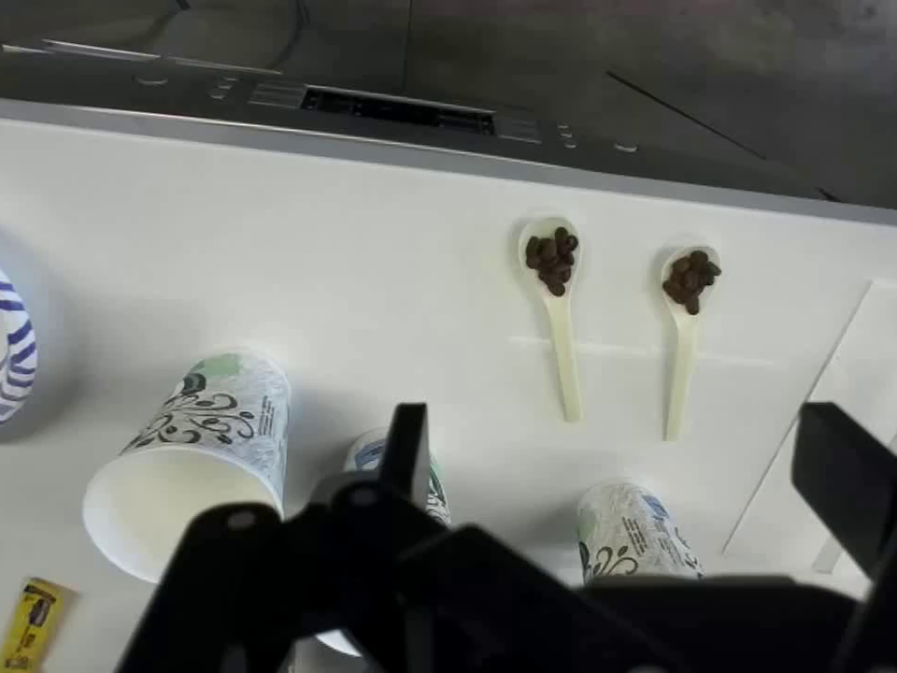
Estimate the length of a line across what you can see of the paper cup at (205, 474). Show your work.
Actual size: about 12.6 cm
Opposite edges: (121, 567), (288, 383)
Size in the image = sqrt((288 - 121)^2 + (567 - 383)^2) = 248 px
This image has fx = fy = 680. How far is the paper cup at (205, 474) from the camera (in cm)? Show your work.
Depth = focal length * actual size / size in the image = 680 * 12.6 / 248 = 34.5 cm
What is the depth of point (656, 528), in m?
0.42
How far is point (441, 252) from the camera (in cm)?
38.6
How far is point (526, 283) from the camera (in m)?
0.40
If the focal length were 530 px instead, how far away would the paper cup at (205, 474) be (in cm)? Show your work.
Depth = focal length * actual size / size in the image = 530 * 12.6 / 248 = 26.9 cm
